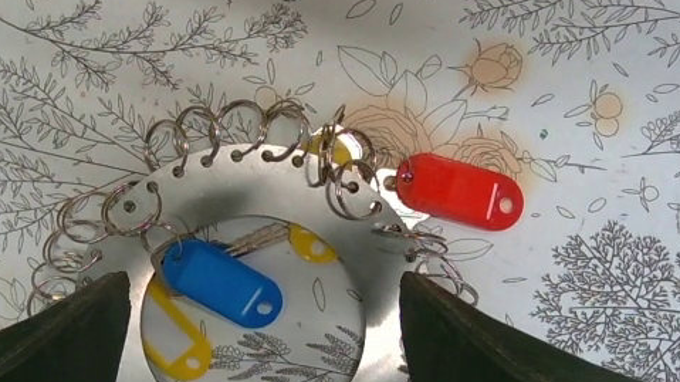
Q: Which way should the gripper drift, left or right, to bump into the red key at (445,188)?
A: Right
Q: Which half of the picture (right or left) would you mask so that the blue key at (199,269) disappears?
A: Left
